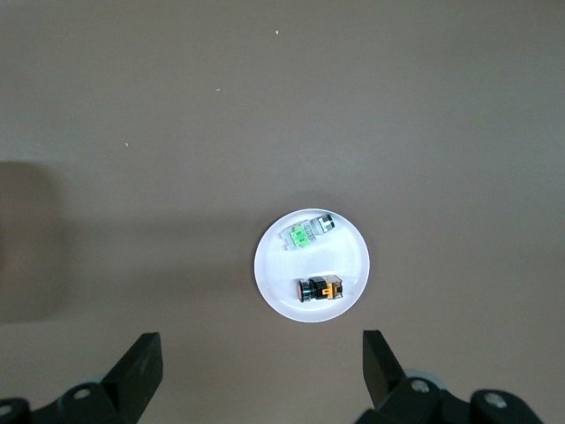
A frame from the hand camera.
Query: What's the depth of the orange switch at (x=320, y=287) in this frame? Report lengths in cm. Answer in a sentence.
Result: The orange switch at (x=320, y=287) is at a depth of 52.8 centimeters.
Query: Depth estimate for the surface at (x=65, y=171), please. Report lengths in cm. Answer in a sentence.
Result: The surface at (x=65, y=171) is at a depth of 53.5 centimeters.
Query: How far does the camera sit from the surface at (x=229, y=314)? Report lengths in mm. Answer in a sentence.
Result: The surface at (x=229, y=314) has a depth from the camera of 565 millimeters.
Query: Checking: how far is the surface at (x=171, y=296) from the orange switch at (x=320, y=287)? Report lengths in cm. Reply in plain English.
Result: Straight-line distance, the surface at (x=171, y=296) to the orange switch at (x=320, y=287): 24.4 centimeters.
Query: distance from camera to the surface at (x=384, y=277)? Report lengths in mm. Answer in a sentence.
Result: The surface at (x=384, y=277) sits 570 millimeters from the camera.
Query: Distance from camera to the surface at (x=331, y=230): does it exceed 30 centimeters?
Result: Yes.
